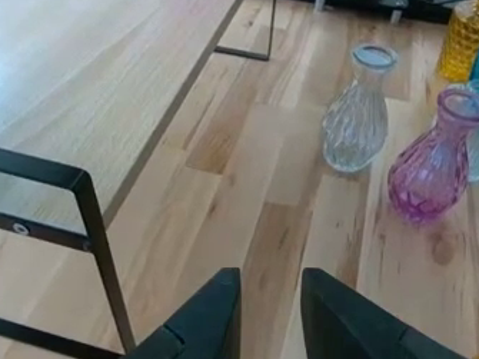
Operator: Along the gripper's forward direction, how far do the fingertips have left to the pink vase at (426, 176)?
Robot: 0.257 metres
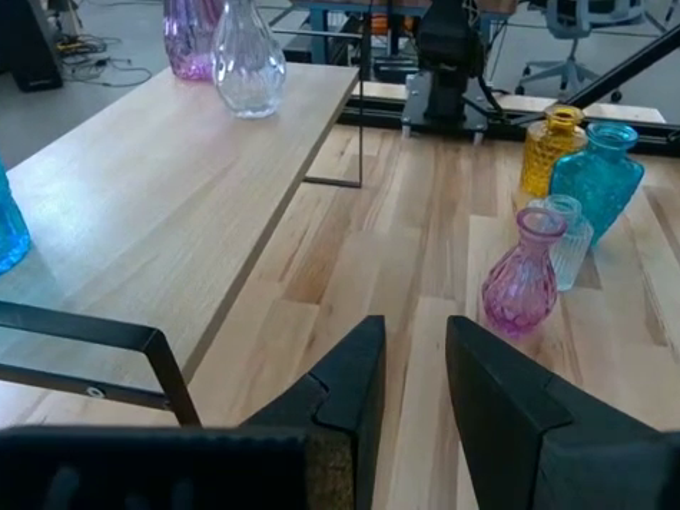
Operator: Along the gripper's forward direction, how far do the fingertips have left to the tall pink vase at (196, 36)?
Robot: 0.383 metres
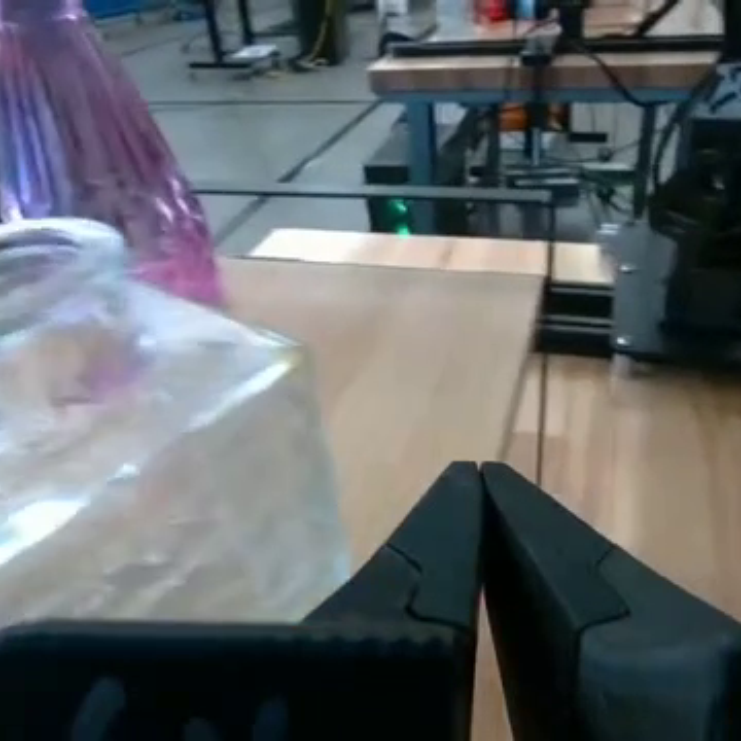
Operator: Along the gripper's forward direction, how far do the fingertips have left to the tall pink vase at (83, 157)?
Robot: 0.127 metres
